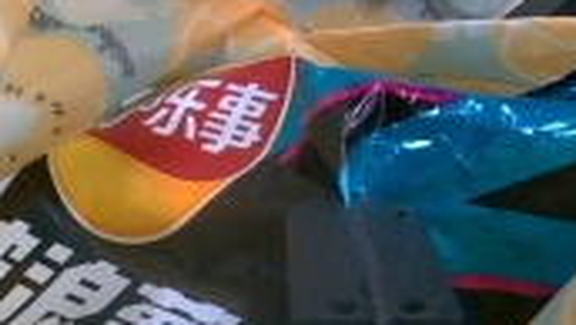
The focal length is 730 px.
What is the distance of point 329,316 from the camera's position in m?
0.084

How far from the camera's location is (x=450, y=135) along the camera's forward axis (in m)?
0.134

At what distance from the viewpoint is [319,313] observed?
84 mm

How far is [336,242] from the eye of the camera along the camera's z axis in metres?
0.105

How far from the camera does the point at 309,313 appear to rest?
8.4 cm

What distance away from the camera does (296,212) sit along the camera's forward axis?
0.120m

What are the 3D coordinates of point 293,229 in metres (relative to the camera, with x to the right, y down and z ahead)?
(0.001, 0.010, 0.111)

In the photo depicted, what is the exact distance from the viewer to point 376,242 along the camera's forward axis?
10.0 cm

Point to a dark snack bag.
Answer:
(122, 309)

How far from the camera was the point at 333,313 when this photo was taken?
0.084m
